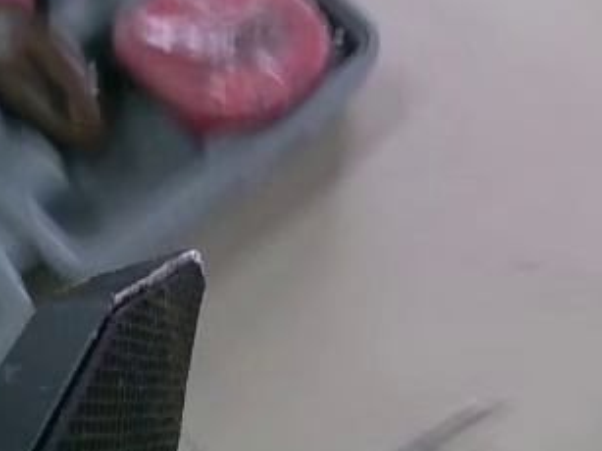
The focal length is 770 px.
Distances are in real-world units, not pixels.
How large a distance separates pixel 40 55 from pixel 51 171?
3.8 cm

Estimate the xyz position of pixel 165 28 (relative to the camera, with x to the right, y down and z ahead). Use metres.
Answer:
(-0.040, -0.059, 0.237)

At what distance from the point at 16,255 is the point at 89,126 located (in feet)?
0.139

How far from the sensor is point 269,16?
0.786ft

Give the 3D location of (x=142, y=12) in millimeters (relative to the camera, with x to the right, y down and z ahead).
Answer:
(-48, -65, 241)

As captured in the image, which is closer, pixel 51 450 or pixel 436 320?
pixel 51 450

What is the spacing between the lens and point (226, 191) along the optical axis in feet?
0.735

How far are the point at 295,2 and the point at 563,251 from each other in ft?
0.377

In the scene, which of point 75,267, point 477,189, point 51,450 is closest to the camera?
point 51,450

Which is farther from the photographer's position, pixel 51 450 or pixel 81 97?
pixel 81 97

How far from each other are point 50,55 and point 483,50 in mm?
140

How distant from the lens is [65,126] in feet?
0.749

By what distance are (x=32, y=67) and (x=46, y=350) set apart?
18.3 centimetres

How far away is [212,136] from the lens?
22.8cm

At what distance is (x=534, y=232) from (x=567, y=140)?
0.037 m

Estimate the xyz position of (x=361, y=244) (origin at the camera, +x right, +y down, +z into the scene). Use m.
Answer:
(0.019, 0.006, 0.232)

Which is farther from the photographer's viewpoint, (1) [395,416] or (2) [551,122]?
(2) [551,122]

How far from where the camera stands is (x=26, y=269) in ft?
0.694

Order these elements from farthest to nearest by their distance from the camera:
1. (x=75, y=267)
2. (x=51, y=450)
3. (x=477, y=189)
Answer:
(x=477, y=189) → (x=75, y=267) → (x=51, y=450)

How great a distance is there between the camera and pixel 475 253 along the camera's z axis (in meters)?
0.231

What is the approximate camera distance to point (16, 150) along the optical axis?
0.744 feet

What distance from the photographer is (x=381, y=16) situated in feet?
0.867

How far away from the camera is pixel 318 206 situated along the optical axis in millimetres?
236
